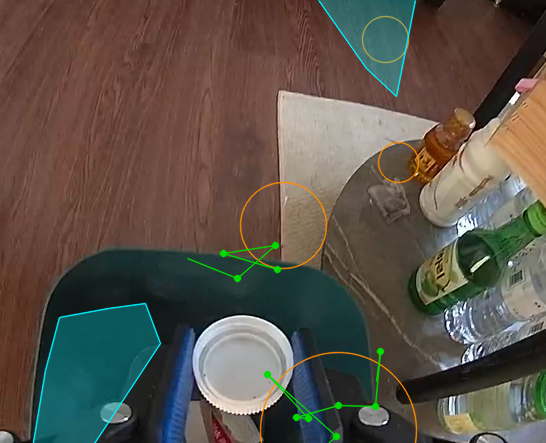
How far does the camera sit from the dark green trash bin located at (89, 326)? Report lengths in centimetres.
29.7 cm
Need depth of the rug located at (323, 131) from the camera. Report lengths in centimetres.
71.9 cm
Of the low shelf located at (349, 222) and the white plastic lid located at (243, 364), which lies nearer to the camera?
The white plastic lid
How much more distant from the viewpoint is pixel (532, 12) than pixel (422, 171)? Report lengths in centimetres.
71.8 cm
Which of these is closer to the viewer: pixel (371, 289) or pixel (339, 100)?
Pixel (371, 289)
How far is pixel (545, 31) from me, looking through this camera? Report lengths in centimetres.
33.5 cm
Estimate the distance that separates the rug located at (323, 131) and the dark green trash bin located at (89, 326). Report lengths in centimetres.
54.8 cm
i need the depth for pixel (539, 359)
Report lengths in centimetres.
21.3 cm
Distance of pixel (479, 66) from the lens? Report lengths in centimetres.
98.6 cm
